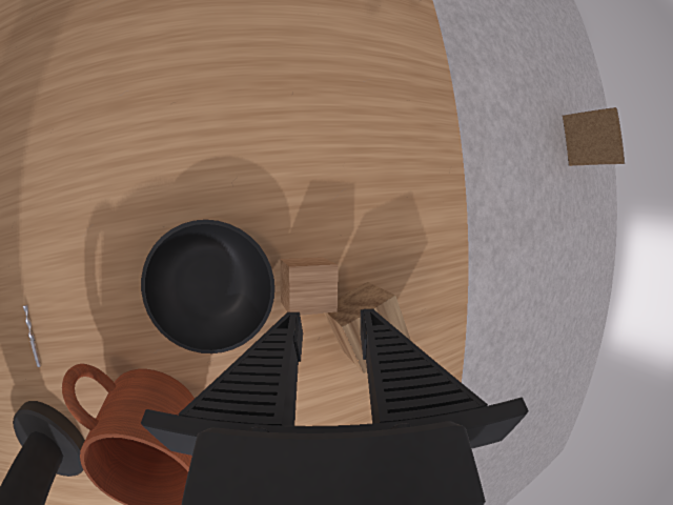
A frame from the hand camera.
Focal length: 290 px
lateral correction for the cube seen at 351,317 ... right
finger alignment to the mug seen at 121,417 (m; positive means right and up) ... -0.136, -0.075
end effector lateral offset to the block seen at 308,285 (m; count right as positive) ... -0.015
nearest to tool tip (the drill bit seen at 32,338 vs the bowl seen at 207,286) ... bowl
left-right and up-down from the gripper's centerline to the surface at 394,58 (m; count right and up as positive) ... +0.064, +0.118
